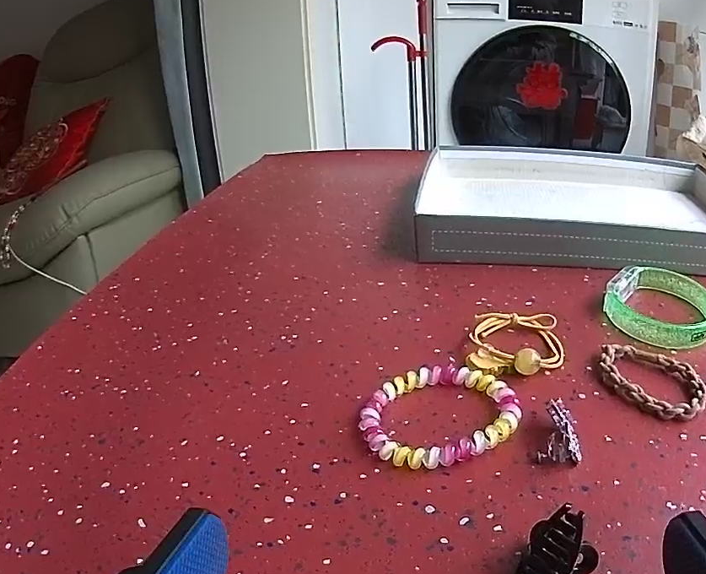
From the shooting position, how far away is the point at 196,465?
0.222 meters

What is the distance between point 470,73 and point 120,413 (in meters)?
1.297

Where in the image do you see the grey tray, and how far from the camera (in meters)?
[598,246], 0.331 meters

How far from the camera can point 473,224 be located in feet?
1.126

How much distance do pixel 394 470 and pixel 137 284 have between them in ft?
0.961

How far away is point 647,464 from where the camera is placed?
18.4 centimetres

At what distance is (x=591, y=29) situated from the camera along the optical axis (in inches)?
45.42

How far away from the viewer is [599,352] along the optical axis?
0.256 metres

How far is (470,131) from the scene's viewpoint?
1378 mm

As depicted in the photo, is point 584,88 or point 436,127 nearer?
point 584,88

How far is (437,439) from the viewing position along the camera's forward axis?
21.8 centimetres

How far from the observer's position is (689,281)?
0.287 m

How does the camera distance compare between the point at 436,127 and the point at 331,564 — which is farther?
the point at 436,127

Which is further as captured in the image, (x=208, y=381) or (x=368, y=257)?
(x=368, y=257)

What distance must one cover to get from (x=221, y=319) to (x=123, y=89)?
1453 millimetres

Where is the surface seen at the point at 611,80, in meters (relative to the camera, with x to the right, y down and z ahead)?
(0.661, -0.583, 1.204)

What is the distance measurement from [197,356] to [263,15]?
103.7 cm

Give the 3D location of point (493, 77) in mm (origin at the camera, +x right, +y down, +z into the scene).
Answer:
(351, -575, 1289)
